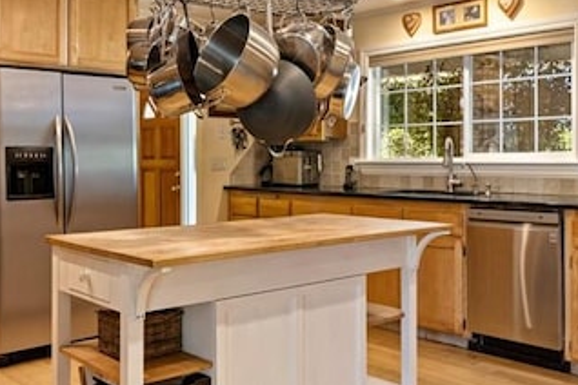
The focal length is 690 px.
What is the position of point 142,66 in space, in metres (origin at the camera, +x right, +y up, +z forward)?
(-0.57, 0.50, 2.71)

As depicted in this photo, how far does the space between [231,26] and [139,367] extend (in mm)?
1199

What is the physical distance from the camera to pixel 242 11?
252 centimetres

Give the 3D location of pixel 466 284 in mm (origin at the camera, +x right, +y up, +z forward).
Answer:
(1069, -551, 4126)

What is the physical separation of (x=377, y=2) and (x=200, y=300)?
3.37 metres

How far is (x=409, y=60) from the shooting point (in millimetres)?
5146

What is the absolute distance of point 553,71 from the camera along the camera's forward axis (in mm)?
4349

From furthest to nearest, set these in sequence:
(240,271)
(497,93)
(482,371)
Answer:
(497,93) > (482,371) > (240,271)

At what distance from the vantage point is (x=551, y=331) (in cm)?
375

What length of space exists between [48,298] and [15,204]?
1.96 ft

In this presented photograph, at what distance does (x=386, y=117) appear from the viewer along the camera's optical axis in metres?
5.45

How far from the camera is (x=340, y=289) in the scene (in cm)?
281

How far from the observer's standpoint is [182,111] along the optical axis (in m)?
2.51

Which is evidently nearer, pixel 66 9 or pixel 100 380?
pixel 100 380

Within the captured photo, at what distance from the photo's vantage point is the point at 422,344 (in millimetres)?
4351

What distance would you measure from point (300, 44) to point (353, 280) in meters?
0.99

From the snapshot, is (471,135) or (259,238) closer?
(259,238)

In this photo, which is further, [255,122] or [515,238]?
[515,238]

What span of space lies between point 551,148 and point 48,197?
3.14 metres

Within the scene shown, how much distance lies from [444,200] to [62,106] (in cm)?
236

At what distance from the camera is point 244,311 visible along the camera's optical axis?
2.47 meters

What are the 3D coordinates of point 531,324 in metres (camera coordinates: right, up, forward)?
(1.36, -0.74, 3.83)

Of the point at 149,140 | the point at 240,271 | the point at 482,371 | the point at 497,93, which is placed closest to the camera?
the point at 240,271
